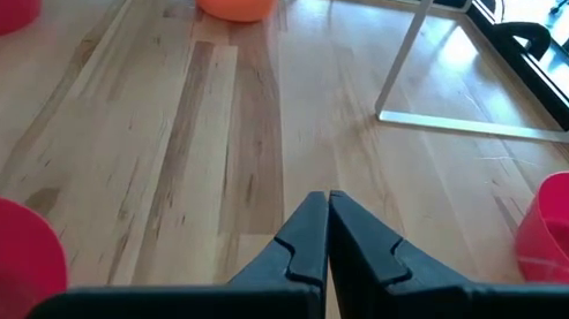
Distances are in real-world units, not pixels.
Input: Distance of the spot at column 87, row 165 relative to the spot at column 547, row 98? Reply in plain English.
Output: From the spot at column 547, row 98 to the spot at column 87, row 165 it is 0.480 m.
Input: How much is the distance from the spot at column 200, row 89 to the spot at column 203, row 112? Reply in plain English.
Output: Taking depth into account, the spot at column 200, row 89 and the spot at column 203, row 112 are 0.032 m apart.
Input: Is it more than 0.12 m from the camera to the spot at column 479, row 218?
Output: yes
Input: Which object lies further away from the lens, the spot at column 422, row 136 or the spot at column 397, row 0? Reply in plain English.
Output: As for the spot at column 422, row 136 and the spot at column 397, row 0, the farther away is the spot at column 397, row 0.
Input: Judging from the image, how far is the spot at column 479, row 218 from the spot at column 422, row 136? Reply in plain English.
Output: The straight-line distance between the spot at column 479, row 218 and the spot at column 422, row 136 is 0.092 m.
Input: Now determine: the spot at column 547, row 98 or the spot at column 87, row 165, which is farther from the camera? Reply in plain English.
Output: Seen from the camera, of the spot at column 547, row 98 and the spot at column 87, row 165 the further one is the spot at column 547, row 98.
Input: So is the spot at column 203, row 112 further from the camera than 0.2 m, would you say?
Output: yes
Input: What's the depth to the spot at column 200, row 89? Reply in plain English.
Output: The distance from the camera to the spot at column 200, row 89 is 0.337 m.
